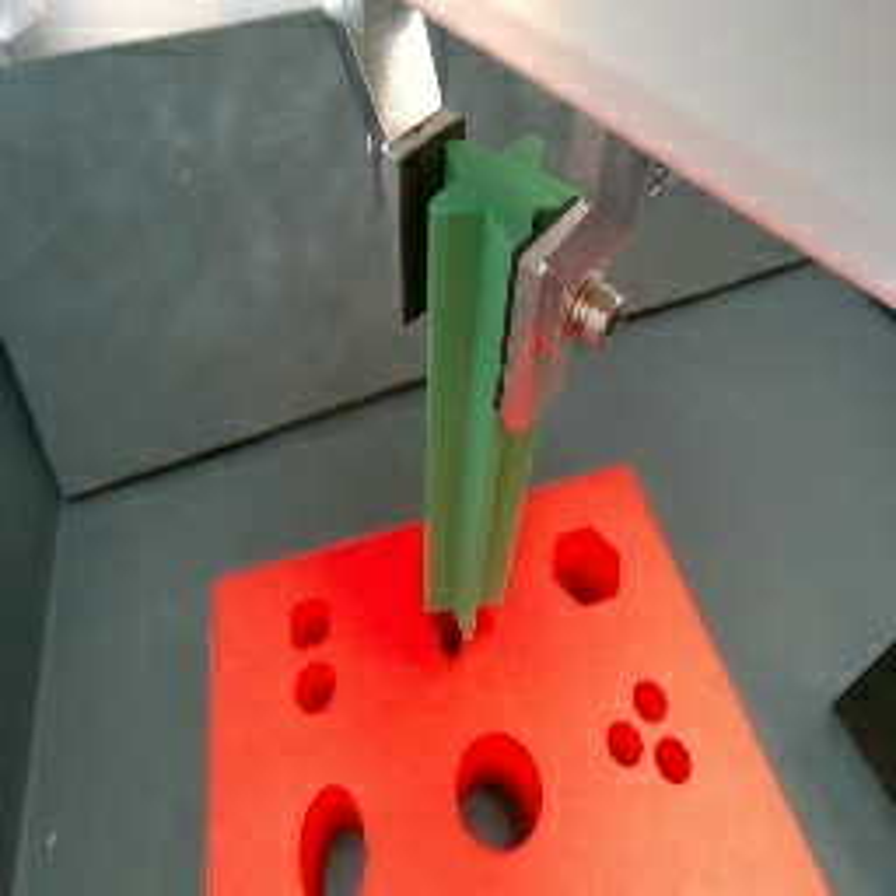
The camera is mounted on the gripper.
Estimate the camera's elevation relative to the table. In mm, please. 290 millimeters
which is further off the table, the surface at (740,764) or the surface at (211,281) The surface at (211,281)
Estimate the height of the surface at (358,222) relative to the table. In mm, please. 78 millimeters
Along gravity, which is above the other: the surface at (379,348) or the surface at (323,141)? The surface at (323,141)
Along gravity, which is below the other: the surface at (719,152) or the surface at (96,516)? The surface at (96,516)
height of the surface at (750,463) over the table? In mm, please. 0 millimeters
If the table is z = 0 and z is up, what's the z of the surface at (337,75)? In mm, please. 137 millimeters
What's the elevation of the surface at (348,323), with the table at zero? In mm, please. 38 millimeters
